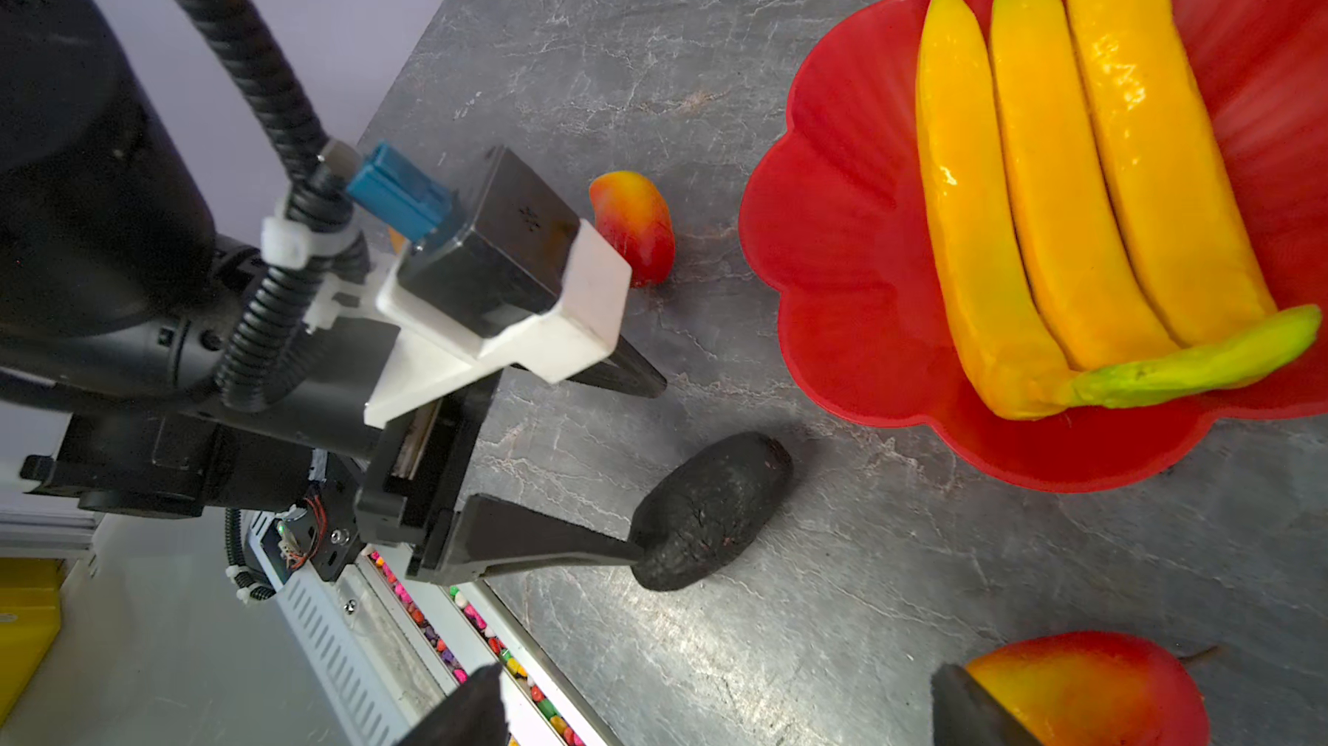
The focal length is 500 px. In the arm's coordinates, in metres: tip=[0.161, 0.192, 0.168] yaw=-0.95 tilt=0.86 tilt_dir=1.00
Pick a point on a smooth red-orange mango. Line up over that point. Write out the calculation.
Smooth red-orange mango: pixel (1100, 693)
Spot straight below the gripper: (843, 627)
Offset right in the picture ≈ 0.088 m
Offset up in the picture ≈ -0.013 m
Picture right, in the arm's axes = (cos(yaw), sin(yaw)) = (cos(-0.95), sin(-0.95)) = (0.582, -0.813)
Picture up, in the arm's axes = (-sin(yaw), cos(yaw)) = (0.813, 0.582)
Move = offset right × picture right + offset up × picture up = 0.088 × (0.582, -0.813) + (-0.013) × (0.813, 0.582) = (0.041, -0.079) m
New position = tip + move = (0.161, 0.192) + (0.041, -0.079) = (0.202, 0.113) m
Distance to move = √(0.041² + (-0.079)²) = 0.089 m
Lined up already (within 0.02 m)? 0.089 ≥ 0.02, so no
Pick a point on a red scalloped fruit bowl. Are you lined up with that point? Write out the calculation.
Red scalloped fruit bowl: pixel (1302, 53)
Spot straight below the gripper: (843, 627)
Offset right in the picture ≈ 0.194 m
Offset up in the picture ≈ 0.197 m
Picture right, in the arm's axes = (cos(yaw), sin(yaw)) = (cos(-0.95), sin(-0.95)) = (0.582, -0.813)
Picture up, in the arm's axes = (-sin(yaw), cos(yaw)) = (0.813, 0.582)
Move = offset right × picture right + offset up × picture up = 0.194 × (0.582, -0.813) + 0.197 × (0.813, 0.582) = (0.273, -0.043) m
New position = tip + move = (0.161, 0.192) + (0.273, -0.043) = (0.434, 0.149) m
Distance to move = √(0.273² + (-0.043)²) = 0.276 m
Lined up (within 0.02 m)? 0.276 ≥ 0.02, so no
